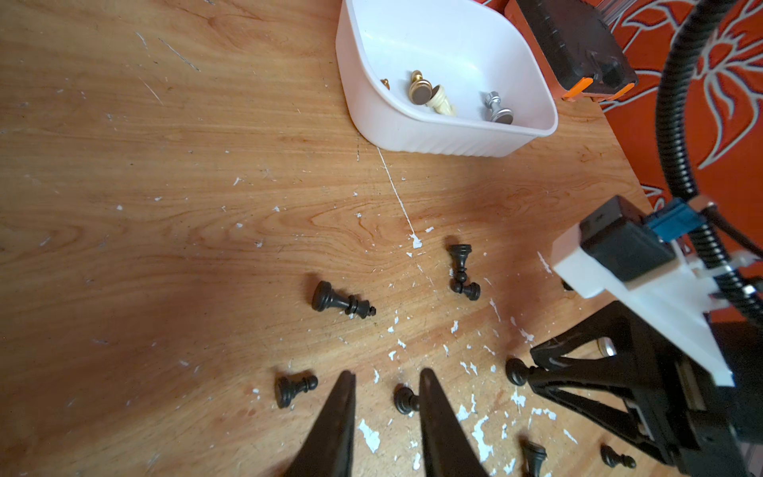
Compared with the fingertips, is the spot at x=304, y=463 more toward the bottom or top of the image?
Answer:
bottom
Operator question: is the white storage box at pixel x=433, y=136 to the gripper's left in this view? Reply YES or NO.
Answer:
NO
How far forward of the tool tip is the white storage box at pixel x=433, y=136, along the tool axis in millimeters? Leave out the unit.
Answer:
188
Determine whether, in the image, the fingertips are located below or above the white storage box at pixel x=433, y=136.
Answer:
below
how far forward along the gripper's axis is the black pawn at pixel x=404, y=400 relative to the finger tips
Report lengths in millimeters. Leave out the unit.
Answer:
52
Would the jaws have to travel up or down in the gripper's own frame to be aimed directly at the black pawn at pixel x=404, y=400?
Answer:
down
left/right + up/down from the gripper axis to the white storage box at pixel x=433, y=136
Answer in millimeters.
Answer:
43 right, then 50 up
